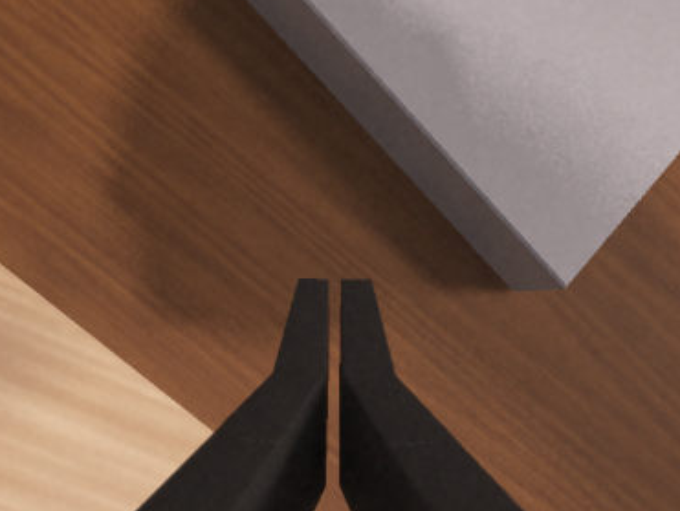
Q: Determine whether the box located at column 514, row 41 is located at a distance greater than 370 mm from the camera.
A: No
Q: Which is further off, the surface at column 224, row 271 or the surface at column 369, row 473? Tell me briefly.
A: The surface at column 224, row 271 sits farther back.
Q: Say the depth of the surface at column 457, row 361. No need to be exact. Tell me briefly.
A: Around 180 mm.
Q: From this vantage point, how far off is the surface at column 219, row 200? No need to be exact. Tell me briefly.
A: Close to 165 mm.
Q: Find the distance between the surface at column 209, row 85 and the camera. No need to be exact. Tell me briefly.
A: It's 167 mm away.
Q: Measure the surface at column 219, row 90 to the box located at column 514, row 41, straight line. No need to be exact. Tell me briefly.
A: 80 mm or so.
